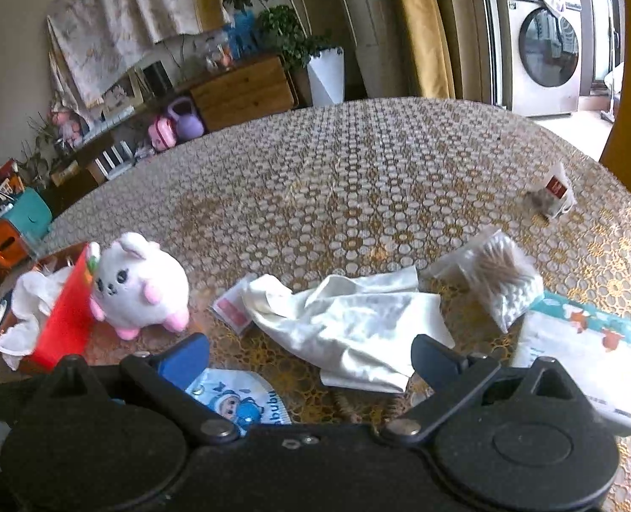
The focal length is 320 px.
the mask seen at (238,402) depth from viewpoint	206 mm
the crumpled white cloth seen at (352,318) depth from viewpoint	216 mm
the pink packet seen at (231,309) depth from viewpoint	266 mm
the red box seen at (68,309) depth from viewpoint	285 mm
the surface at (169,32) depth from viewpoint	1271 mm
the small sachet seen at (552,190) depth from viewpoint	237 mm
